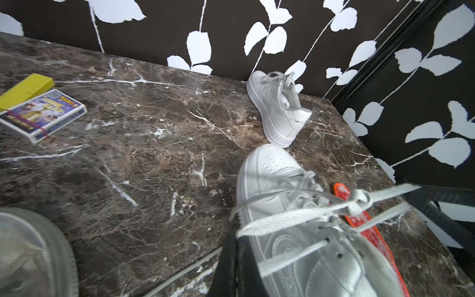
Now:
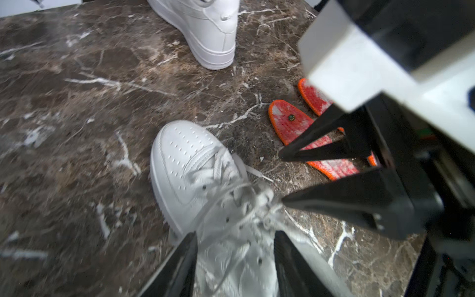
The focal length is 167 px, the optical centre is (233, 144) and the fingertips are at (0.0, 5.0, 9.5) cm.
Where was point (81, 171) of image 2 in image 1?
[174, 165]
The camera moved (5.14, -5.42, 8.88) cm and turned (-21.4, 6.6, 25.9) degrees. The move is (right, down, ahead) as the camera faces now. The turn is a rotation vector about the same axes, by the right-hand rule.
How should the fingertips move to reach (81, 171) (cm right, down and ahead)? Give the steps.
Match in image 1: (174, 165)
Lens distortion: small
Without the rotation = (174, 165) rotated by (21.4, -6.6, -25.9) degrees = (154, 133)
Disparity in x = 154 - 81 = 73 px
Pixels from centre = 154 - 233 = -79 px
Depth = (focal length · move right - pixels from centre · move ahead) / disparity = (167 · 5.14 - (-79) · 8.88) / 73 = (858.38 - (-701.52)) / 73 = 1559.9 / 73 = 21.4 cm
Right of the camera ≈ -19.5 cm
Down from the camera ≈ 3.3 cm
Offset = (right, down, depth) - fingertips = (-19.5, 3.3, 21.4) - (0.0, 5.0, 9.5) = (-19.5, -1.7, 11.9) cm
Between the fingers? no
